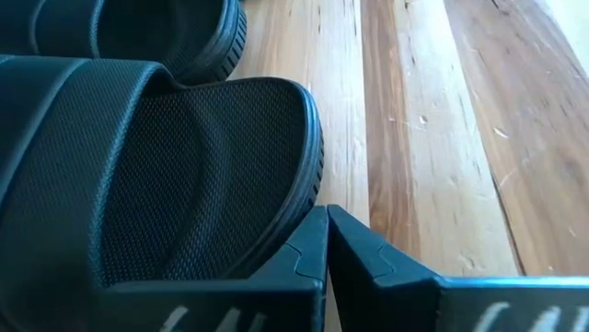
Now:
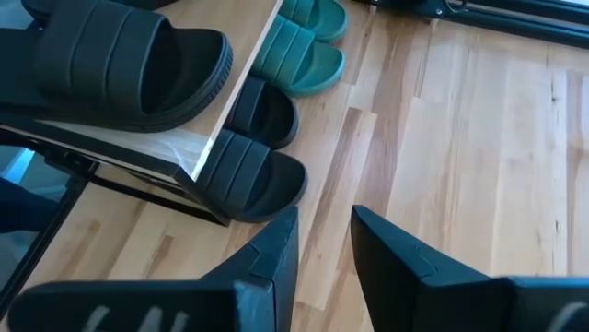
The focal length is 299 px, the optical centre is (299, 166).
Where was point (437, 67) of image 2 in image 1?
out of view
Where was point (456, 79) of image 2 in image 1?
out of view
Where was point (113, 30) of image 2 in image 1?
out of view
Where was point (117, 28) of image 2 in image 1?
out of view
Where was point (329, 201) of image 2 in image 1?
[405, 181]
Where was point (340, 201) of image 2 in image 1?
[442, 170]
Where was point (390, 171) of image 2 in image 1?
[552, 46]
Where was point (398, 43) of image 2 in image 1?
out of view
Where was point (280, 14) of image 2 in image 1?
out of view
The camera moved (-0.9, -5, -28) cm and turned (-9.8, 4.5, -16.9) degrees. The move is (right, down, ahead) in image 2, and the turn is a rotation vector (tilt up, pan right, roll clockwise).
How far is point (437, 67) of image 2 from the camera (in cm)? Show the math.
Match in image 1: out of view, so can't triangulate
Depth ≈ 47.7 cm
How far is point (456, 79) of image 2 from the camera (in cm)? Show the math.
Match in image 1: out of view, so can't triangulate
Depth ≈ 46.8 cm
